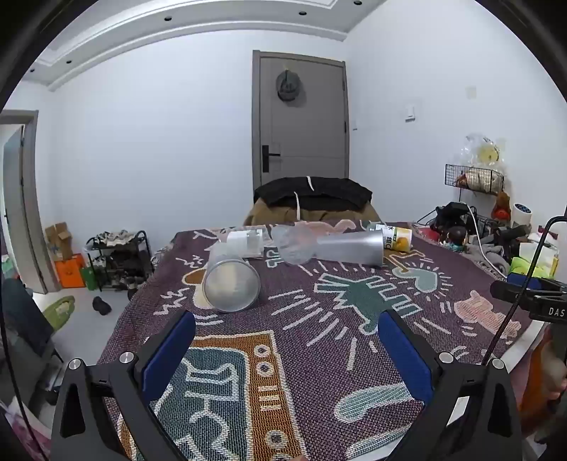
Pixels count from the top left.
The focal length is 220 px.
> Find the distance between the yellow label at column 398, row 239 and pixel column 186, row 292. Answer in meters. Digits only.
0.512
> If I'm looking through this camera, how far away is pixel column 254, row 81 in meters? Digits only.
1.461
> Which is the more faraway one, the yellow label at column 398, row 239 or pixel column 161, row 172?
pixel column 161, row 172
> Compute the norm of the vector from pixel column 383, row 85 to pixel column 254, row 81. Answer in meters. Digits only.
1.052
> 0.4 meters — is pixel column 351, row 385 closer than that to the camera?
yes
